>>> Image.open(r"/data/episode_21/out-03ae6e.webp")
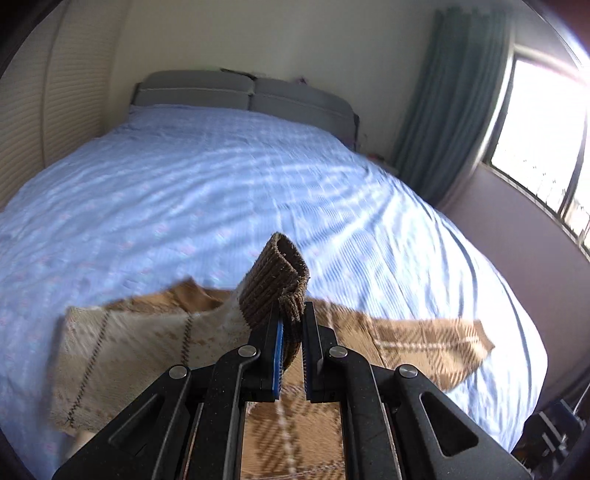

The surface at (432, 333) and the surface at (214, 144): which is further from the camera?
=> The surface at (214, 144)
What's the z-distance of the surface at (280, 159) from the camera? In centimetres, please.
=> ~76.5 cm
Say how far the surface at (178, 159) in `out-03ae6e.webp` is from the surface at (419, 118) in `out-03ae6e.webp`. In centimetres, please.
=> ~215.5 cm
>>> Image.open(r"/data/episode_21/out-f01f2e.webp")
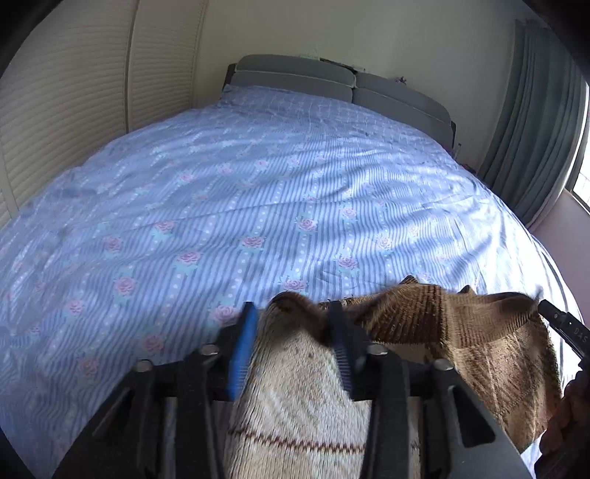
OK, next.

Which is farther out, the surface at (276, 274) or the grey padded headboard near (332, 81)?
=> The grey padded headboard near (332, 81)
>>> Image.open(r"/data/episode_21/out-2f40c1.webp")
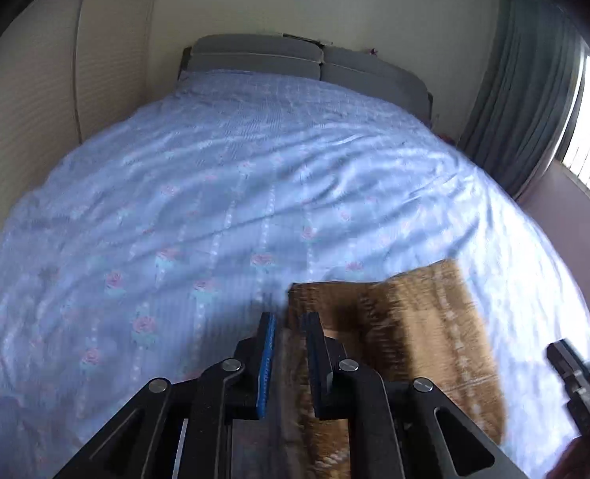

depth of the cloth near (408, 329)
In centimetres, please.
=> ~14.2 cm
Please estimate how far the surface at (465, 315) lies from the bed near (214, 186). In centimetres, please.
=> ~34.9 cm
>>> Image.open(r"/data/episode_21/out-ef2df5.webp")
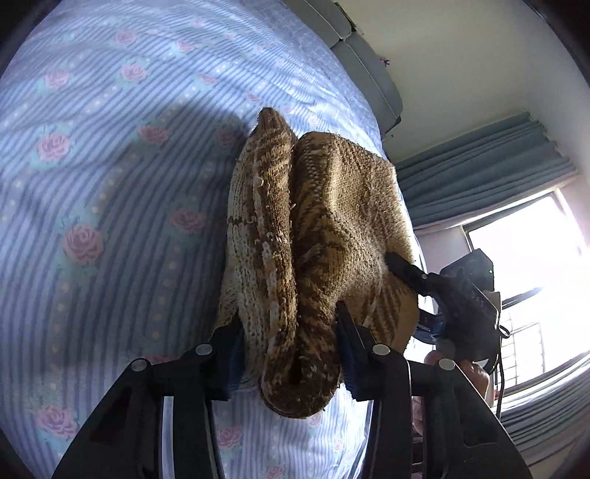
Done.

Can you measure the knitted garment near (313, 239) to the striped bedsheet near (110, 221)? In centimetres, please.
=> ~11.1 cm
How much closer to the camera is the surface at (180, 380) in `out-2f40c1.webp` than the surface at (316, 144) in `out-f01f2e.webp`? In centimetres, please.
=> 37.4 cm
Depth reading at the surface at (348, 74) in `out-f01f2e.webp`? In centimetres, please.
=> ~128.6 cm
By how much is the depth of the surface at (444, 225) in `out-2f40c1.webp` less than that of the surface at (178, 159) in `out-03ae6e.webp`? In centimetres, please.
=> 19.1 cm
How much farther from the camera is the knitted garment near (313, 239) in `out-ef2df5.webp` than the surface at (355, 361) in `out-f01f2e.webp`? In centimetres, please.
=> 5.6 cm
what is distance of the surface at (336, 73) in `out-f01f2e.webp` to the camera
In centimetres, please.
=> ~127.9 cm
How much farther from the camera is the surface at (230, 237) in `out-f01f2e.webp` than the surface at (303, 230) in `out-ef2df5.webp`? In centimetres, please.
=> 10.4 cm
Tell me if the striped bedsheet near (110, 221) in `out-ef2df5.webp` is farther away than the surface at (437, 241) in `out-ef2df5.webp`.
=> No
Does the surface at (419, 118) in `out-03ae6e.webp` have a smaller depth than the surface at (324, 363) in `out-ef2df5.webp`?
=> No
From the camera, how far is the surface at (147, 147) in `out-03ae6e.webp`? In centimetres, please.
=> ~64.0 cm
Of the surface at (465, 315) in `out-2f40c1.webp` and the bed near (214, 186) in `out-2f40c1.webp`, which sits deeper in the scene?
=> The bed near (214, 186) in `out-2f40c1.webp`
